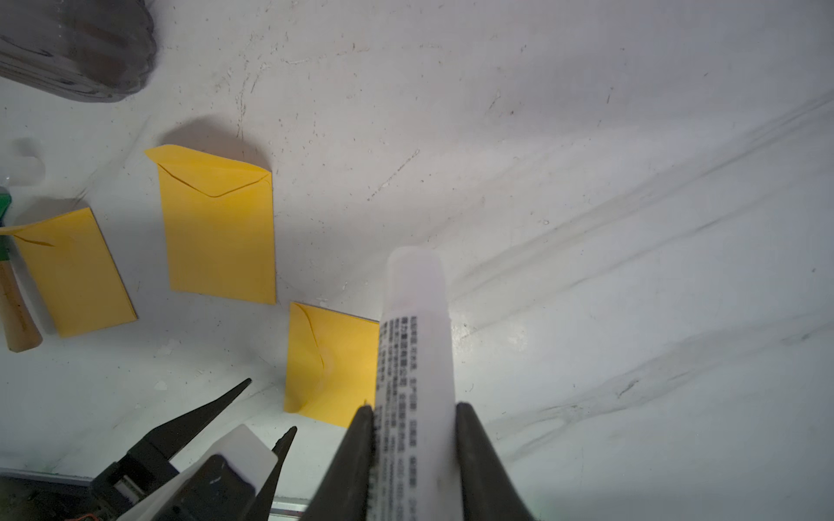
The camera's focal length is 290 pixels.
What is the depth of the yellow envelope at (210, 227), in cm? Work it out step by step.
Physical size ≈ 12.0 cm
Opposite edges: (208, 153), (213, 295)
Apparent size = √((213 - 208)² + (295 - 153)²) = 142 px
Depth = focal length · physical size / apparent size = 290 · 12.0 / 142 = 24.5 cm
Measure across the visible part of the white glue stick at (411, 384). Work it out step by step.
Physical size ≈ 2.2 cm
Opposite edges: (376, 384), (453, 384)
Apparent size = 453 - 376 = 77 px
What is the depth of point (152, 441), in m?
0.19
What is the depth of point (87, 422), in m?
0.34
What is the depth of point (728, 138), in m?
0.19
